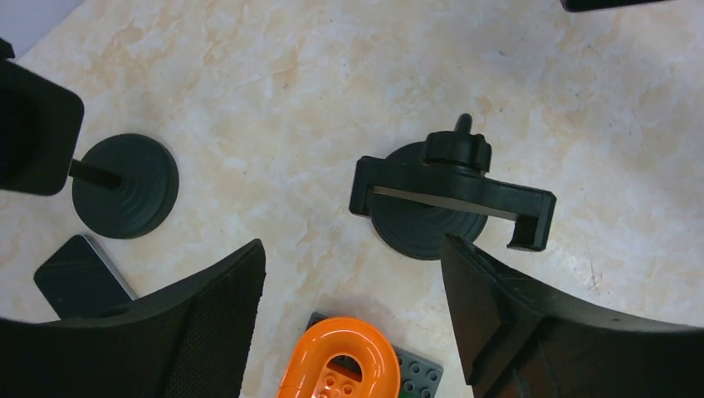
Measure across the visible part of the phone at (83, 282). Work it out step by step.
True span ≈ 7.4 cm
Endpoints: (52, 306), (110, 263)
Apparent span = √((110 − 52)² + (306 − 263)²) = 72 px
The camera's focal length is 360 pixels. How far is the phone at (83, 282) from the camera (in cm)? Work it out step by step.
Distance = focal length × true span / apparent span = 360 × 7.4 / 72 = 37.0 cm
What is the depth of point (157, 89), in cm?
39.6
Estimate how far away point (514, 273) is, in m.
0.106
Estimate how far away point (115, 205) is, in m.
0.360
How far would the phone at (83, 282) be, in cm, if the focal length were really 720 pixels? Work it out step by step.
Distance = focal length × true span / apparent span = 720 × 7.4 / 72 = 74.0 cm
